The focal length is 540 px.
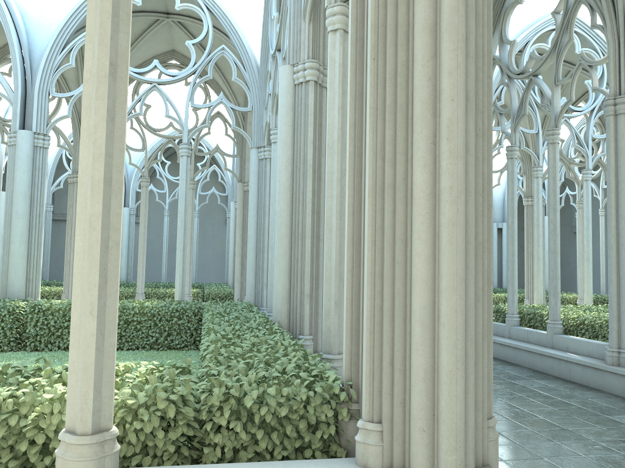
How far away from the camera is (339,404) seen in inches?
123

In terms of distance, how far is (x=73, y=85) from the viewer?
14.5m

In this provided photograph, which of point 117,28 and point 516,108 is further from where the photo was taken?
point 516,108

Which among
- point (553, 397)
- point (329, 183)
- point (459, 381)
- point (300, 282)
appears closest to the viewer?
point (459, 381)

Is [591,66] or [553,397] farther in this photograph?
[591,66]

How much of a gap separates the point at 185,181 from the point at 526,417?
7.61 m

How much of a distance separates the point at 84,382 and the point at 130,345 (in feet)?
24.7

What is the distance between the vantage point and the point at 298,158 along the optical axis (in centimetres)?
648

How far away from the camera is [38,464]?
2.72 meters

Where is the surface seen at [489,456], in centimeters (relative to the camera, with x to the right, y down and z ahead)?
(91, 114, 277)

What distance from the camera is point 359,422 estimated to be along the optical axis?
2.73m

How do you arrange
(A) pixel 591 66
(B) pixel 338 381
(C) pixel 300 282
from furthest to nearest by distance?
(A) pixel 591 66 > (C) pixel 300 282 > (B) pixel 338 381

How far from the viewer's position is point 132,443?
284cm

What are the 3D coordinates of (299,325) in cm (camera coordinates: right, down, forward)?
(-15, 106, 632)

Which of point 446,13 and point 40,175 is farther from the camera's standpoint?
point 40,175

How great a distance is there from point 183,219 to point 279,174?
4793mm

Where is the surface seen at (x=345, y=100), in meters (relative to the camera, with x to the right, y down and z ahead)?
(0.31, -1.26, 5.10)

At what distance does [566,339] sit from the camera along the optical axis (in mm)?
8635

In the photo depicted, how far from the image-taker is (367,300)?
2764mm

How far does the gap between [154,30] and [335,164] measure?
34.9 feet

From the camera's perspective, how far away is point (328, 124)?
5058 mm

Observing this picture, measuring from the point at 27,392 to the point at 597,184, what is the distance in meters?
28.1

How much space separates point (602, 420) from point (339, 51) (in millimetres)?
4782
